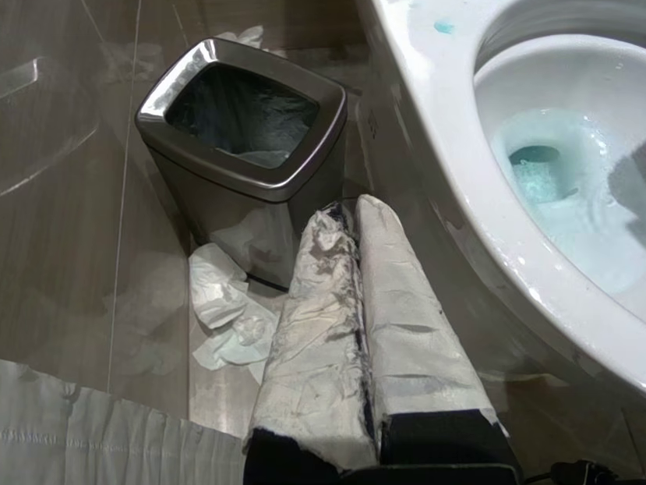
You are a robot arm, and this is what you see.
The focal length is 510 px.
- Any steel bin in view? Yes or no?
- yes
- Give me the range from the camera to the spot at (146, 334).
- I'd estimate 57.3 centimetres.
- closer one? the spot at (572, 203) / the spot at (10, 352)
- It's the spot at (10, 352).
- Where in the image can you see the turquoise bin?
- I can't find the turquoise bin in this picture.
